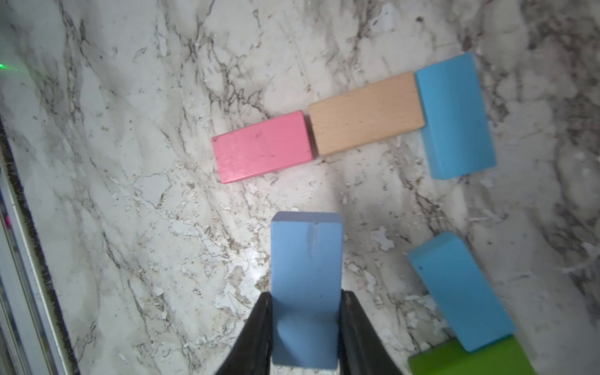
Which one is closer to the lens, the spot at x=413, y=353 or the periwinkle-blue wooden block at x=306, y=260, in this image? The periwinkle-blue wooden block at x=306, y=260 sits closer.
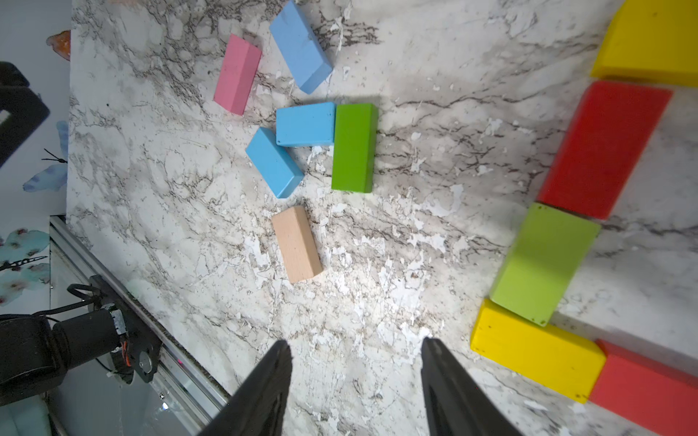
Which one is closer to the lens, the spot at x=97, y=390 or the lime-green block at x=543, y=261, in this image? The lime-green block at x=543, y=261 sits closer.
